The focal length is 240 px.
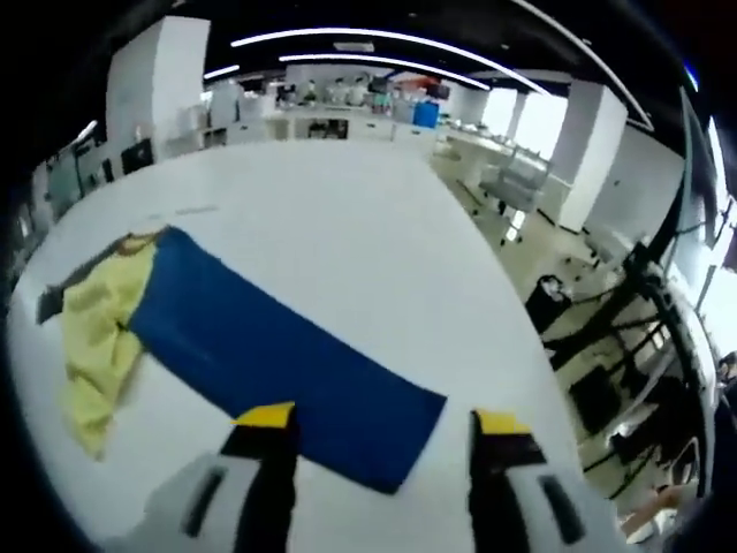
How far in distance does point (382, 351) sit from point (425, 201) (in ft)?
1.139

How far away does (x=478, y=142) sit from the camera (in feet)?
6.957

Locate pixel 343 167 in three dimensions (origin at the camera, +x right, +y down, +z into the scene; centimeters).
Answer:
(-8.6, -31.8, 53.3)

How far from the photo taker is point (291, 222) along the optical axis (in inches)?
12.84

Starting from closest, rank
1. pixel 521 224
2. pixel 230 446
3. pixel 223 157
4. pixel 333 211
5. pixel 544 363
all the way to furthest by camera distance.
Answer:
1. pixel 230 446
2. pixel 544 363
3. pixel 333 211
4. pixel 223 157
5. pixel 521 224

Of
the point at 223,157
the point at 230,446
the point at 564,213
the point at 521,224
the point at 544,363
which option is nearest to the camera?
the point at 230,446

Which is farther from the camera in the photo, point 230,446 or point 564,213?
point 564,213

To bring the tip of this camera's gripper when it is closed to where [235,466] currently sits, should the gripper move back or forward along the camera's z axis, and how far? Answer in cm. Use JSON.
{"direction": "back", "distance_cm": 7.4}

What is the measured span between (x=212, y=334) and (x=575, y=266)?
309.2 cm

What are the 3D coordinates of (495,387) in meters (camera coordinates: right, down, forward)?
(0.106, 0.083, 0.191)

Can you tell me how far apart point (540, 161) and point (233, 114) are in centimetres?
301.5

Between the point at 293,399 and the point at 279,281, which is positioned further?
the point at 279,281

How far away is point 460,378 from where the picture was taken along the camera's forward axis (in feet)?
0.638

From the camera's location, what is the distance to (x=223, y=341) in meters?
0.181

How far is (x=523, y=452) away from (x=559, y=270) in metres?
2.592

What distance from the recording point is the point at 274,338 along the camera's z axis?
195mm

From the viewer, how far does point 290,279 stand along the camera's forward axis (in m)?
0.248

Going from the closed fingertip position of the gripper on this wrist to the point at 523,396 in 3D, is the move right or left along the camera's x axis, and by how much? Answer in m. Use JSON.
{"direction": "right", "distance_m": 0.125}

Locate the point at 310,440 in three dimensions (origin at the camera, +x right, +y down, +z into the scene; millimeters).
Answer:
(-47, 100, 142)

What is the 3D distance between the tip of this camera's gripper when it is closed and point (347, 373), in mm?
67

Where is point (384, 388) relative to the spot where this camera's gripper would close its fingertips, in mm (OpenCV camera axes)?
(-7, 16, 51)

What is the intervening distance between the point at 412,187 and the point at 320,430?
1.615ft

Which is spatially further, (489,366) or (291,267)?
(291,267)

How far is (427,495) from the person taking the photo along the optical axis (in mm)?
123

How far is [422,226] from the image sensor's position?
1.200 ft

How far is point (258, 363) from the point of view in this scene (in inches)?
6.88

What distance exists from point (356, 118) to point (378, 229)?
2.047 m
